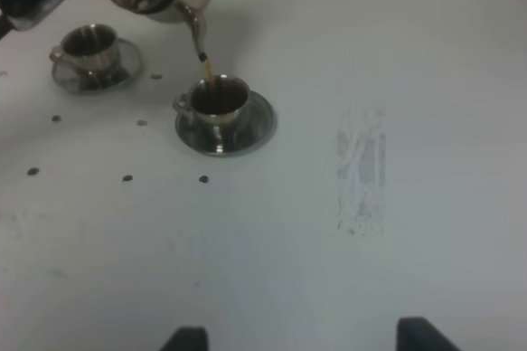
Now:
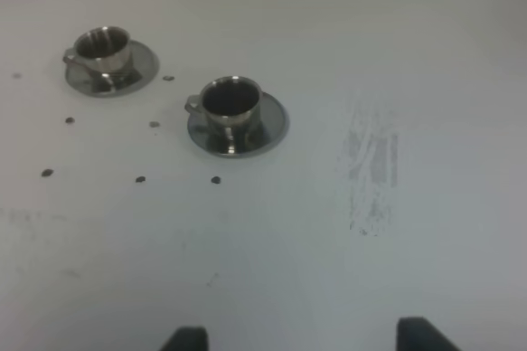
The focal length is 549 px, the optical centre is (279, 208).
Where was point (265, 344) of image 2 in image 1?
[252, 343]
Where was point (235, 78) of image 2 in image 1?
[223, 76]
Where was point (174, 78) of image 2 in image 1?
[161, 76]
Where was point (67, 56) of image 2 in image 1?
[54, 54]
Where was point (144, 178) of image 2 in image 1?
[131, 177]
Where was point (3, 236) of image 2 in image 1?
out of view
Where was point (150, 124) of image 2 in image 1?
[137, 122]
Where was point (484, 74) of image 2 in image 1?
[471, 74]
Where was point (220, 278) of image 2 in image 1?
[207, 277]
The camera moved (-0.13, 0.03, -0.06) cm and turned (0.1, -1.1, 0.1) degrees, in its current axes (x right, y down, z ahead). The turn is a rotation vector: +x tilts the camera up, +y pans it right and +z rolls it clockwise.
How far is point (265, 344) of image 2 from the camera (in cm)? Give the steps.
Match in image 1: (252, 343)
Lens distortion: small
Without the rotation = (252, 343) rotated by (-0.1, 1.1, -0.1) degrees = (263, 344)
Parallax in x = 263 − 265 = -2 px, too small to triangulate
Depth by eye ≈ 38.6 cm
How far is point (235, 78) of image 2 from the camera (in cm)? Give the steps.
Match in image 1: (223, 76)
Lens distortion: small
Without the rotation = (223, 76) rotated by (-0.1, 1.1, -0.1) degrees = (233, 77)
Parallax in x = 233 − 235 = -2 px, too small to triangulate
Depth by eye ≈ 52.1 cm
